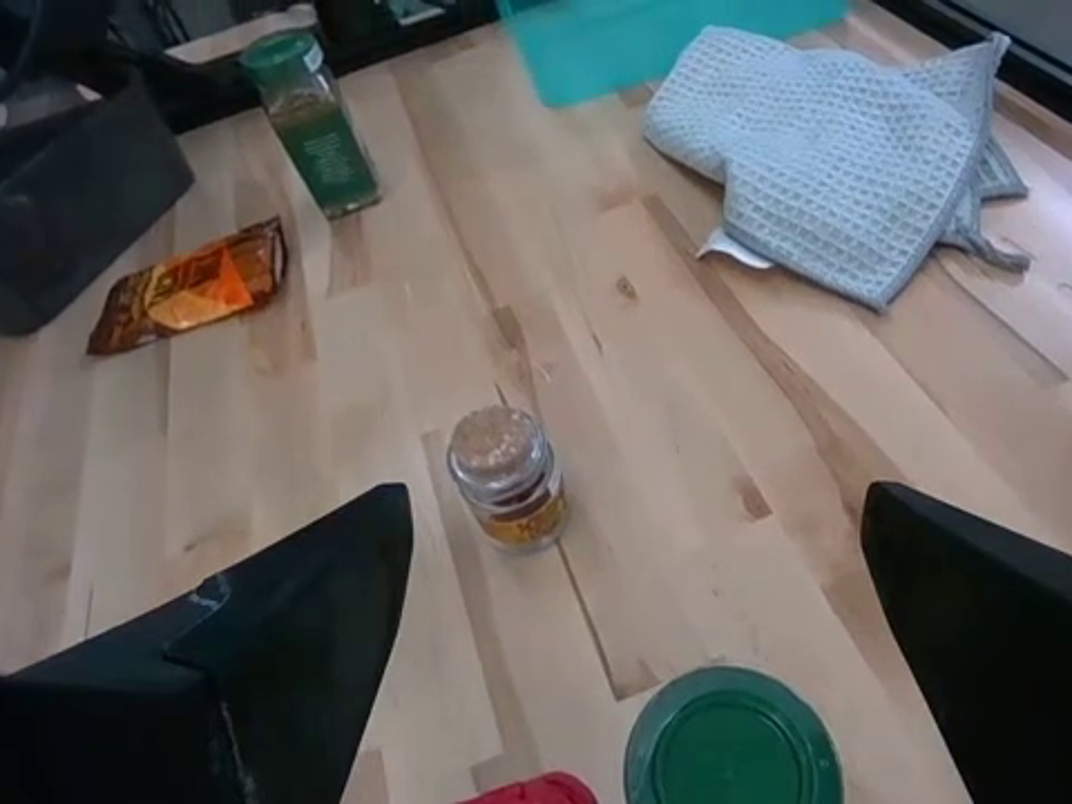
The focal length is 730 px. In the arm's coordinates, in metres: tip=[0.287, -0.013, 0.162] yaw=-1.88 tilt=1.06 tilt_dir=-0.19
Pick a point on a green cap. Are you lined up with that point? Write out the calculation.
Green cap: at (731, 744)
Spot straight below the gripper: (699, 674)
Gap right in the image: about 0.006 m
Gap up in the image: about -0.015 m
Image right, in the arm's axes = (cos(yaw), sin(yaw)) = (cos(-1.88), sin(-1.88)) = (-0.304, -0.953)
Image up, in the arm's axes = (-sin(yaw), cos(yaw)) = (0.953, -0.304)
Move = gap right * image right + gap up * image up = 0.006 * (-0.304, -0.953) + (-0.015) * (0.953, -0.304) = (-0.016, -0.001) m
Goal = tip + move = (0.287, -0.013) + (-0.016, -0.001) = (0.271, -0.014) m
Distance to move = sqrt((-0.016)^2 + (-0.001)^2) = 0.016 m
Lined up (within 0.02 m)? 0.016 < 0.02, so yes
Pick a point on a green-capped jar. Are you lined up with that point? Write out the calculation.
Green-capped jar: at (284, 63)
Spot straight below the gripper: (699, 674)
Gap right in the image: about -0.202 m
Gap up in the image: about 0.352 m
Image right, in the arm's axes = (cos(yaw), sin(yaw)) = (cos(-1.88), sin(-1.88)) = (-0.304, -0.953)
Image up, in the arm's axes = (-sin(yaw), cos(yaw)) = (0.953, -0.304)
Move = gap right * image right + gap up * image up = -0.202 * (-0.304, -0.953) + 0.352 * (0.953, -0.304) = (0.397, 0.085) m
Goal = tip + move = (0.287, -0.013) + (0.397, 0.085) = (0.684, 0.072) m
Distance to move = sqrt(0.397^2 + 0.085^2) = 0.406 m
Lined up (within 0.02 m)? 0.406 >= 0.02, so no
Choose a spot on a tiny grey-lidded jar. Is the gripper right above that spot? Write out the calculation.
Tiny grey-lidded jar: at (503, 465)
Spot straight below the gripper: (699, 674)
Gap right in the image: about -0.067 m
Gap up in the image: about 0.096 m
Image right, in the arm's axes = (cos(yaw), sin(yaw)) = (cos(-1.88), sin(-1.88)) = (-0.304, -0.953)
Image up, in the arm's axes = (-sin(yaw), cos(yaw)) = (0.953, -0.304)
Move = gap right * image right + gap up * image up = -0.067 * (-0.304, -0.953) + 0.096 * (0.953, -0.304) = (0.112, 0.035) m
Goal = tip + move = (0.287, -0.013) + (0.112, 0.035) = (0.399, 0.022) m
Distance to move = sqrt(0.112^2 + 0.035^2) = 0.117 m
Lined up (within 0.02 m)? 0.117 >= 0.02, so no
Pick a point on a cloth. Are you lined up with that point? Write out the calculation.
Cloth: at (849, 152)
Spot straight below the gripper: (699, 674)
Gap right in the image: about 0.103 m
Gap up in the image: about 0.299 m
Image right, in the arm's axes = (cos(yaw), sin(yaw)) = (cos(-1.88), sin(-1.88)) = (-0.304, -0.953)
Image up, in the arm's axes = (-sin(yaw), cos(yaw)) = (0.953, -0.304)
Move = gap right * image right + gap up * image up = 0.103 * (-0.304, -0.953) + 0.299 * (0.953, -0.304) = (0.254, -0.189) m
Goal = tip + move = (0.287, -0.013) + (0.254, -0.189) = (0.541, -0.202) m
Distance to move = sqrt(0.254^2 + (-0.189)^2) = 0.317 m
Lined up (within 0.02 m)? 0.317 >= 0.02, so no
